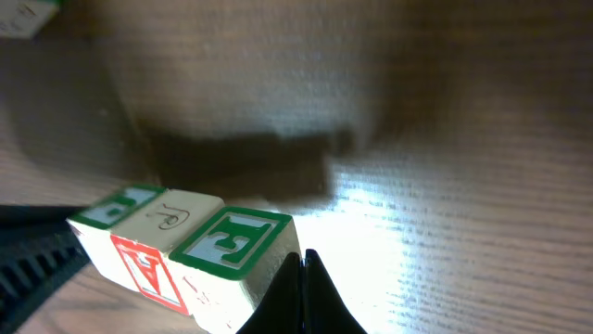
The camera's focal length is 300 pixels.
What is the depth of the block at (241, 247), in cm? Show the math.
Real size ≈ 4.2 cm
Endpoints: (189, 309), (272, 212)
Size in pixels = √((272 - 189)² + (309 - 212)²) = 128 px
Distance = focal length · real size / size in pixels = 300 · 4.2 / 128 = 9.8 cm
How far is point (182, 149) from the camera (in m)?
0.14
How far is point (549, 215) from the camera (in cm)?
10.5
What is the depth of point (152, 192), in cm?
12.8
